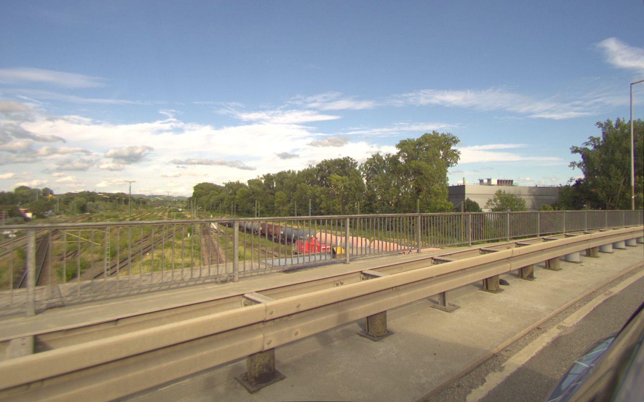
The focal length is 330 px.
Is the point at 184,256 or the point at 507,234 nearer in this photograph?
the point at 507,234

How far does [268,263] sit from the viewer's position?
5521 cm

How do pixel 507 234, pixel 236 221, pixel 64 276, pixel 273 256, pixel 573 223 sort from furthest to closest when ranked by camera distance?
pixel 273 256
pixel 64 276
pixel 573 223
pixel 507 234
pixel 236 221

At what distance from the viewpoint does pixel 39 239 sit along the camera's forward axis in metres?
3.77

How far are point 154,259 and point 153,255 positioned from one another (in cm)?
668

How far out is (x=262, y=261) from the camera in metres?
57.9

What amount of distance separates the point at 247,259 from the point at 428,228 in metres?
55.7

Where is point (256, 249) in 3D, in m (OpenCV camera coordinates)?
(-13.40, 11.09, 73.32)

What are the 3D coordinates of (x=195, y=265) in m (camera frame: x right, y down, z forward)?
(-18.47, 9.88, 50.34)

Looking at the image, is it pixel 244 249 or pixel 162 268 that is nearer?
pixel 162 268

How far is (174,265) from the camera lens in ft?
162

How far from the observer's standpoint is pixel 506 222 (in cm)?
1119

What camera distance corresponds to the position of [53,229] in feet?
12.6

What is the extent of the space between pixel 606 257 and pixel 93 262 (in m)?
66.2

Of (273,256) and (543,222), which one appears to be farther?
(273,256)

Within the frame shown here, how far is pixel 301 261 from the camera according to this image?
5814cm

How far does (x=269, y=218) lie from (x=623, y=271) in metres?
7.06

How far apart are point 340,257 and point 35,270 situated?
4867 centimetres

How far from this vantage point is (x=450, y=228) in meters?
9.24

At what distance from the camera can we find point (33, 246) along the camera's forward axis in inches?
145

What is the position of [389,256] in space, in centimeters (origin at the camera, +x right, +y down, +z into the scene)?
(1080, 854, 5020)

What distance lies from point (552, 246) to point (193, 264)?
51.7 meters

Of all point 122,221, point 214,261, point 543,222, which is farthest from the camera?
point 214,261
